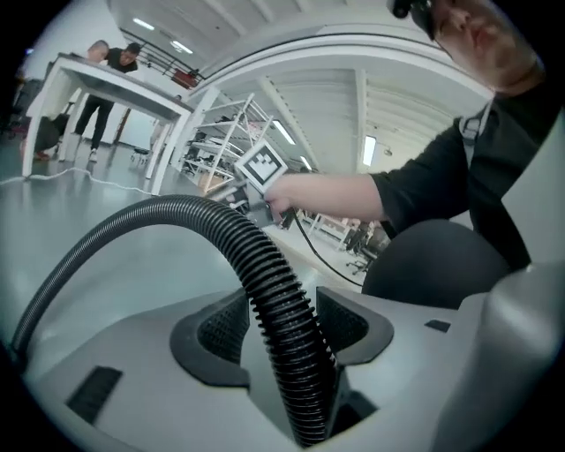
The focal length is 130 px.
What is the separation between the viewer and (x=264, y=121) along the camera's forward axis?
2.133m

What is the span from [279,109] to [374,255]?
158.22 inches

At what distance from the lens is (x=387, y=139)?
221.0 cm

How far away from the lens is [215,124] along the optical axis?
6.243 ft

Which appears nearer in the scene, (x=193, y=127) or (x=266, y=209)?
(x=266, y=209)

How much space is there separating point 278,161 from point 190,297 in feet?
1.547

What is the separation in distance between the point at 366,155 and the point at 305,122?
1.962 meters

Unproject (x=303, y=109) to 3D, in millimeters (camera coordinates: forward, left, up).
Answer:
(2756, -516, 2870)

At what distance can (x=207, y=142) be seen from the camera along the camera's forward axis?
1.985 meters

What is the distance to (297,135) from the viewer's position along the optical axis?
3.848 m

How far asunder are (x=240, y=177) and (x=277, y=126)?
4271 mm

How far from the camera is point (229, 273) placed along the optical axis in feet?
1.815

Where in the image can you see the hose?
[283,309]

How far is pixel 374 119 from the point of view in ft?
6.317

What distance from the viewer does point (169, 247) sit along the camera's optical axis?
49.2 centimetres

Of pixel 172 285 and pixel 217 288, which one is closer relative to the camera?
pixel 172 285

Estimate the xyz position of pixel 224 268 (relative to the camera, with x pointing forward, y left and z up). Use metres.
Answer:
(0.563, 0.265, -0.209)

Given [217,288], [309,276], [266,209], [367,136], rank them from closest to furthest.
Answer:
[266,209], [217,288], [309,276], [367,136]
